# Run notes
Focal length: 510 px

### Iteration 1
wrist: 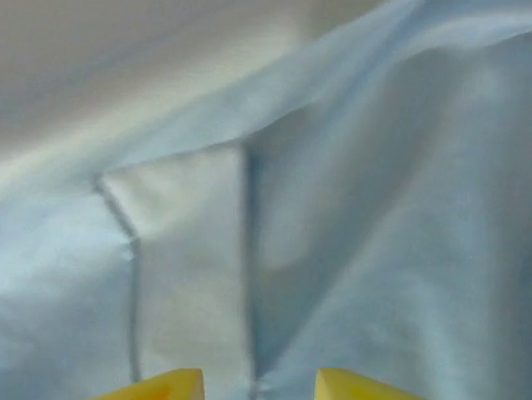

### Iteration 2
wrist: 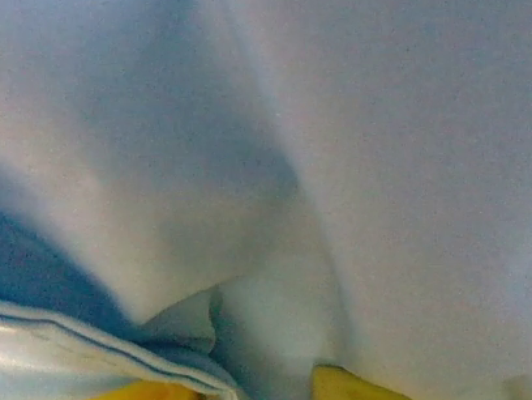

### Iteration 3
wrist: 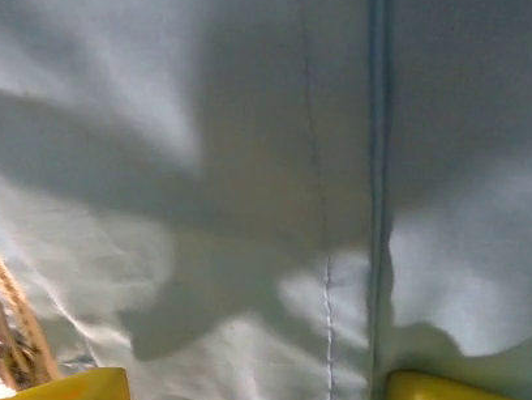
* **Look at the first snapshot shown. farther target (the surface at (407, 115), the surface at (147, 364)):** surface at (147, 364)
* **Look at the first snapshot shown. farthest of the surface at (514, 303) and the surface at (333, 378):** surface at (514, 303)
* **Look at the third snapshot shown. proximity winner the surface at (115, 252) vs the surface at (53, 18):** surface at (53, 18)
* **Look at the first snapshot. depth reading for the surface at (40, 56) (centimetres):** 14.2
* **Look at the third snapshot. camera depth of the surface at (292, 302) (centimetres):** 8.0
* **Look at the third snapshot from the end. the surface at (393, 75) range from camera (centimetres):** 11.3
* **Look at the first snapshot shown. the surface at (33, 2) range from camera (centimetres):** 13.9
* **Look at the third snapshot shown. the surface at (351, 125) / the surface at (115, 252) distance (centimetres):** 4.8
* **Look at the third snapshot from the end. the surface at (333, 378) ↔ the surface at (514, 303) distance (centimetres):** 5.6
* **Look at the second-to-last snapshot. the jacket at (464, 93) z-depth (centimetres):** 5.9
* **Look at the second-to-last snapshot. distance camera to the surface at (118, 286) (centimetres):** 7.8
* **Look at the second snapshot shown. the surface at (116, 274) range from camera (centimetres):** 7.7
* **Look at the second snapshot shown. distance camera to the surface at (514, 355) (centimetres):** 6.5
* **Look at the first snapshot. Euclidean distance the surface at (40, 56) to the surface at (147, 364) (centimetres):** 9.2
